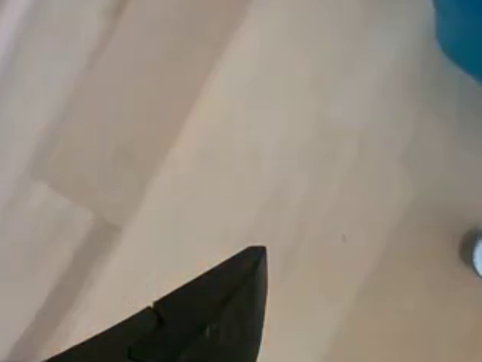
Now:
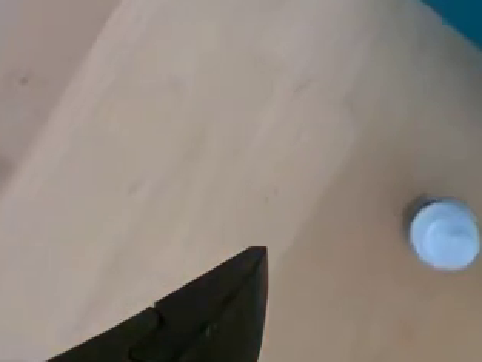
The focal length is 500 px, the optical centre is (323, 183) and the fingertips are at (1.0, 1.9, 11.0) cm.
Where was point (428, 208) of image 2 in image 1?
out of view
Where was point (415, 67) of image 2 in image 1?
[458, 124]
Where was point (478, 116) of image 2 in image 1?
out of view
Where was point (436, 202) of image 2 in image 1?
out of view
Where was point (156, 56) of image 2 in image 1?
[238, 128]
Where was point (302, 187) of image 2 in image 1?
[371, 230]
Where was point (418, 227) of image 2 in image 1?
[477, 258]
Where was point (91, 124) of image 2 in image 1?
[186, 187]
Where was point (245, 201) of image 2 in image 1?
[323, 244]
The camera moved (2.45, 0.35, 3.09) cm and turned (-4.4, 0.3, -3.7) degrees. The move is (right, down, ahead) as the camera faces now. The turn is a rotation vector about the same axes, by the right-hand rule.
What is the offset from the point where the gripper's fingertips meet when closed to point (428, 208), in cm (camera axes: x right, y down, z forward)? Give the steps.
Same point in image 1: out of view, so can't triangulate
Depth ≈ 15.6 cm
Right of the camera = (x - centre x) * depth / focal length = (428 - 323) * 15.6 / 500 = 3.3 cm
Down from the camera = (y - centre y) * depth / focal length = (208 - 183) * 15.6 / 500 = 0.8 cm
From the fingertips = (right, down, depth) - fingertips = (3.3, 0.8, 15.6) - (1.0, 1.9, 11.0) = (2.3, -1.1, 4.6) cm
Between the fingers? no
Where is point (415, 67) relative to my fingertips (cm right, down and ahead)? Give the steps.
Same point in image 1: (458, 124)
Lens distortion: small
Without the rotation = (458, 124) rotated by (4.4, -0.3, 3.7) degrees = (462, 94)
Disparity in x = 462 - 415 = 47 px
Pixels from centre = 462 - 323 = 139 px
Depth = (focal length * move right - pixels from centre * move ahead) / disparity = (500 * 2.45 - 139 * 3.09) / 47 = (1225 - 429.51) / 47 = 795.49 / 47 = 16.9 cm
Right of the camera = (x - centre x) * depth / focal length = (415 - 323) * 16.9 / 500 = 3.1 cm
Down from the camera = (y - centre y) * depth / focal length = (67 - 183) * 16.9 / 500 = -3.9 cm
From the fingertips = (right, down, depth) - fingertips = (3.1, -3.9, 16.9) - (1.0, 1.9, 11.0) = (2.1, -5.8, 5.9) cm
Between the fingers? no
